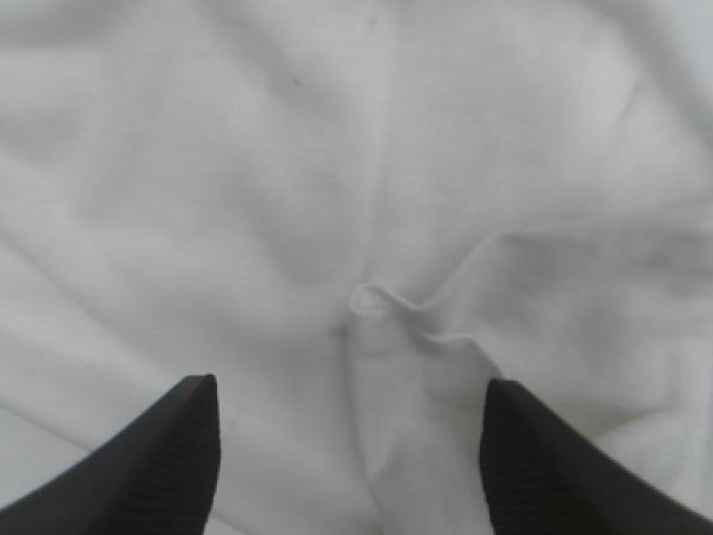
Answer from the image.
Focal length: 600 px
remaining stroke from the gripper tips to the cloth located at 246,191: 1.9 inches
the cloth located at 246,191 left/right from fingers: left by 1.1 inches
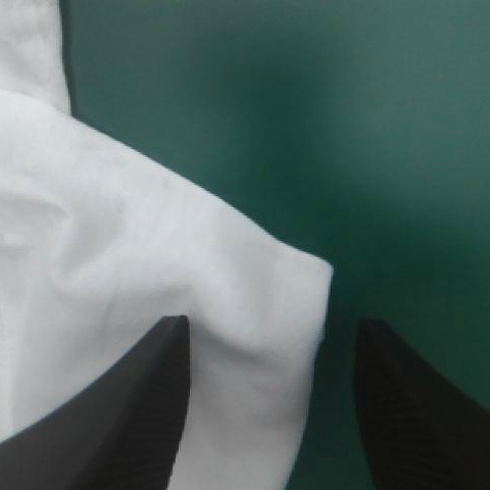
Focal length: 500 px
remaining stroke from the gripper tips to the cloth located at 76,242: 0.5 inches
the cloth located at 76,242 left/right from fingers: left by 1.9 inches
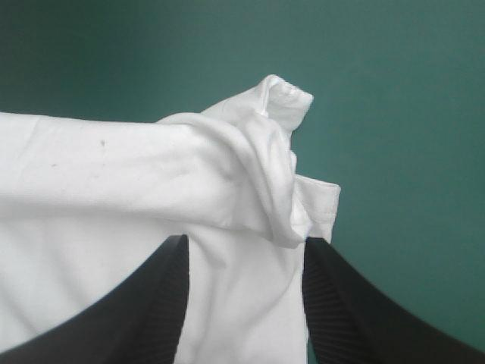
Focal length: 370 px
remaining stroke from the gripper tips to the cloth located at 92,189: 4.1 inches
the cloth located at 92,189 left/right from fingers: left by 3.6 inches
